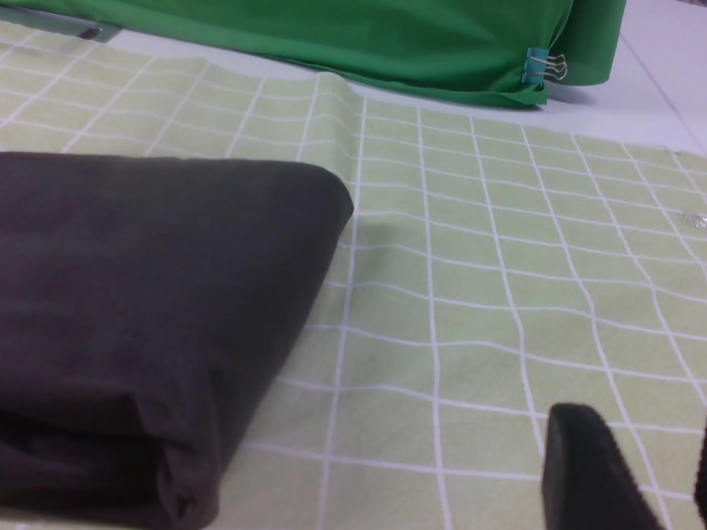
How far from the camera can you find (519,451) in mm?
291

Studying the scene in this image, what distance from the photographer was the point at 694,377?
34.9 cm

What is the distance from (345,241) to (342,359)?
0.111m

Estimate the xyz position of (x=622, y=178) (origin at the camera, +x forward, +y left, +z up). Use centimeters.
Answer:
(55.8, -23.0, 7.4)

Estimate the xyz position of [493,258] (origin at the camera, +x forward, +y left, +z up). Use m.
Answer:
(0.420, -0.089, 0.004)

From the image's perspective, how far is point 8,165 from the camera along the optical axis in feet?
1.244

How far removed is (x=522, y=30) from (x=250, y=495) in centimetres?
53.8

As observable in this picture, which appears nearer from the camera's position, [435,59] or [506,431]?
[506,431]

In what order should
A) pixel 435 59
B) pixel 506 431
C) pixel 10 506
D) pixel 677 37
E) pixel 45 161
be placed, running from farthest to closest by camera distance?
pixel 677 37, pixel 435 59, pixel 45 161, pixel 506 431, pixel 10 506

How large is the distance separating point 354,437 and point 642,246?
0.938 feet

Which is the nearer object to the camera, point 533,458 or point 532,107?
point 533,458

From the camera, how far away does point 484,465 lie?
28.3cm

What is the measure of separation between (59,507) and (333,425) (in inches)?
4.17

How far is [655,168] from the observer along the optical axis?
1.918 ft

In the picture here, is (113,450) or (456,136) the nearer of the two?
(113,450)

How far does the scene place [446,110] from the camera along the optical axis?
62.5 cm

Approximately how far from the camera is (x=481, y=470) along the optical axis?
280mm

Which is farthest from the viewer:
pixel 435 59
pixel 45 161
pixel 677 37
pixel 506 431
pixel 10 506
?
pixel 677 37

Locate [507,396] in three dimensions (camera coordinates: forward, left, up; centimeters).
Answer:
(31.6, -7.4, -6.3)

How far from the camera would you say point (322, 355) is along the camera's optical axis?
324 millimetres

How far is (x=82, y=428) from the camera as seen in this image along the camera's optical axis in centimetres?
24.3

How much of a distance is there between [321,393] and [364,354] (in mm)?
34

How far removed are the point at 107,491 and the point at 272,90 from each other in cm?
43.8
